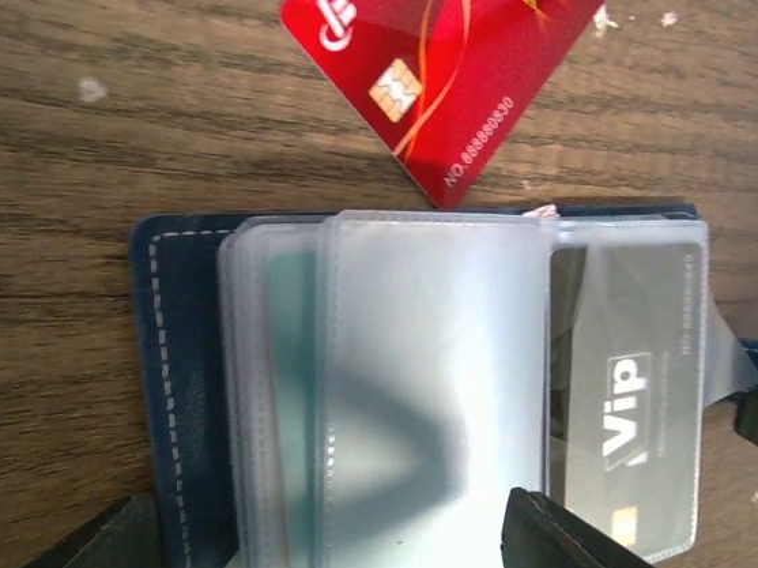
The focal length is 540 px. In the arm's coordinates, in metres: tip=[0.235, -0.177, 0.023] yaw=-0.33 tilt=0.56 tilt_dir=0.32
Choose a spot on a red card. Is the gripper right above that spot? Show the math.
Red card: at (440, 74)
Where the gripper would land: (331, 524)
Error right in the picture ≈ 0.035 m
Error up in the picture ≈ 0.087 m
Picture right, in the arm's axes = (cos(yaw), sin(yaw)) = (cos(-0.33), sin(-0.33)) = (0.946, -0.324)
Picture up, in the arm's axes = (-sin(yaw), cos(yaw)) = (0.324, 0.946)
Move = error right · picture right + error up · picture up = 0.035 · (0.946, -0.324) + 0.087 · (0.324, 0.946) = (0.061, 0.071) m
Goal = tip + move = (0.235, -0.177) + (0.061, 0.071) = (0.296, -0.106) m
Distance to move = √(0.061² + 0.071²) = 0.094 m
Lined up (within 0.02 m)? 0.094 ≥ 0.02, so no
